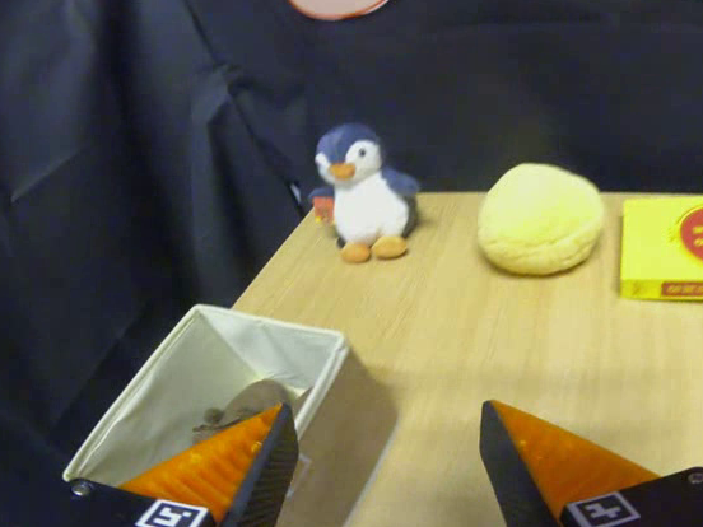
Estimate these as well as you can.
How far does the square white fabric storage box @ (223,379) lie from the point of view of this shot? That's 43.6 centimeters.
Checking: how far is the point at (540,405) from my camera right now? That's 36.7 centimeters.
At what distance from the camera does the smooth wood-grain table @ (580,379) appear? Somewhere near 37.0 centimeters.
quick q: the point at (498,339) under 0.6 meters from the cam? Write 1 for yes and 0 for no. 1
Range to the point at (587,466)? I'd say 8.8 centimeters.
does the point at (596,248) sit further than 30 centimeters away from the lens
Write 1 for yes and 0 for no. 1
